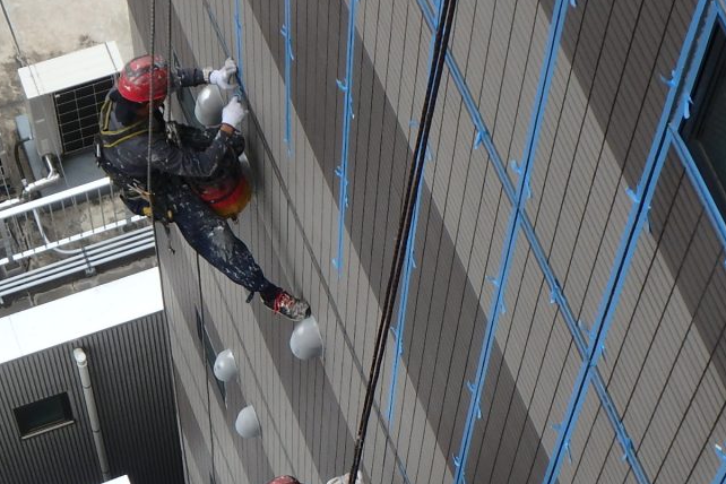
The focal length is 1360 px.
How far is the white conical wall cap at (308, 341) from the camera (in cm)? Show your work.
Edges: (306, 318), (306, 361)
True size ≈ 32.2 cm
Size in the image = 361 - 318 = 43 px
Depth = focal length · true size / size in the image = 1360 · 32.2 / 43 = 1018.4 cm
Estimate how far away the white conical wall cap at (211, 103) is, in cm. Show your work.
Edges: (211, 84), (211, 127)
True size ≈ 32.9 cm
Size in the image = 127 - 84 = 43 px
Depth = focal length · true size / size in the image = 1360 · 32.9 / 43 = 1040.6 cm
